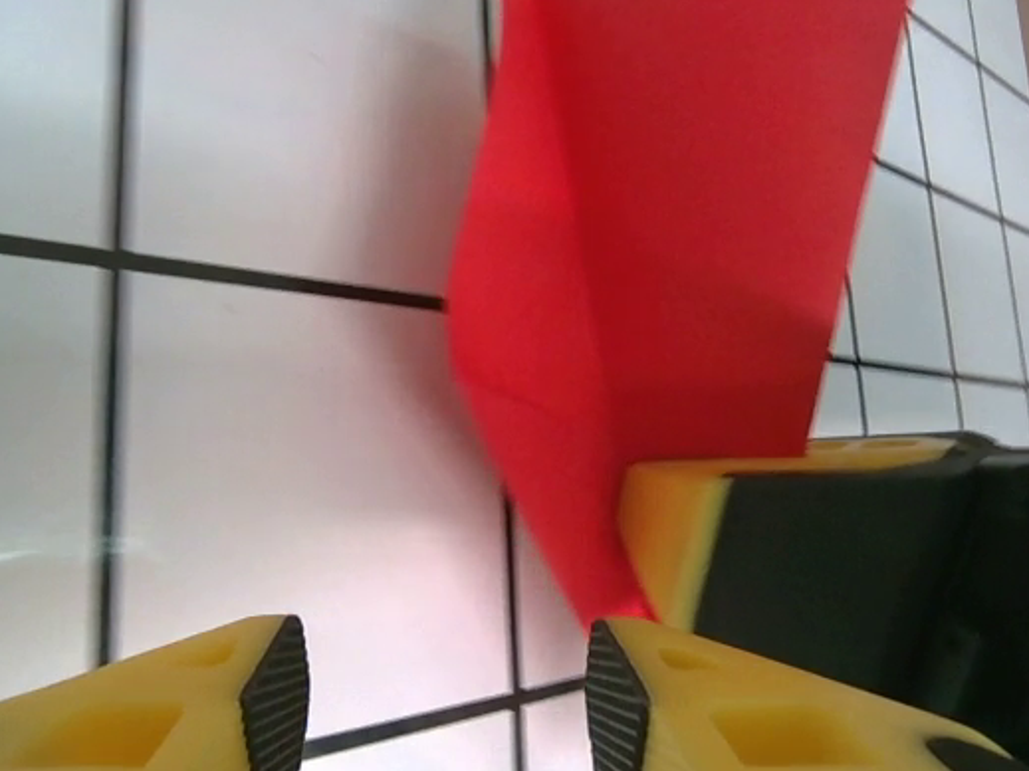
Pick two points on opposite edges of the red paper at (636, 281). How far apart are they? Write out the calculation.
Actual size ≈ 7.6 cm
Edges: (456, 249), (833, 317)
Size in pixels = √((833 − 456)² + (317 − 249)²) = 383 px
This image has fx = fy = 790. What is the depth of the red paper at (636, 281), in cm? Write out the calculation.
Distance from the camera = focal length × actual size ÷ size in pixels = 790 × 7.6 ÷ 383 = 15.7 cm
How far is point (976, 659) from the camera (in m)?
0.121
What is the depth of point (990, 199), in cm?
45.8
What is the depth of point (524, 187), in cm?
17.2
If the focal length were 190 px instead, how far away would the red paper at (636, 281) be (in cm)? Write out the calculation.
Distance from the camera = focal length × actual size ÷ size in pixels = 190 × 7.6 ÷ 383 = 3.8 cm
